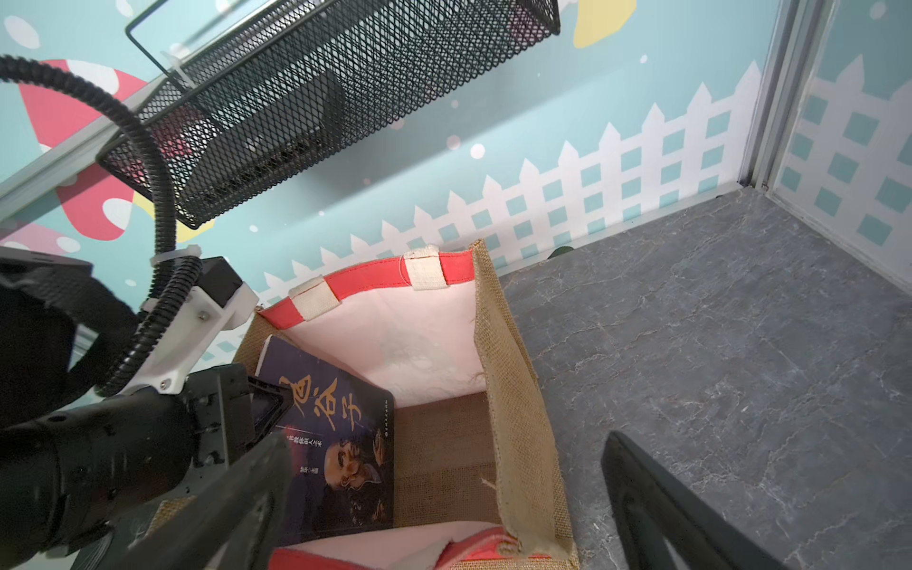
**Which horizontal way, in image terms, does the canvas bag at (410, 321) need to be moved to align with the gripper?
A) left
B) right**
B

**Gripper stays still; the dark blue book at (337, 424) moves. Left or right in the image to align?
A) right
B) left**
A

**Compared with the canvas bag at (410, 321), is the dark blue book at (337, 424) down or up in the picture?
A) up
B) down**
B

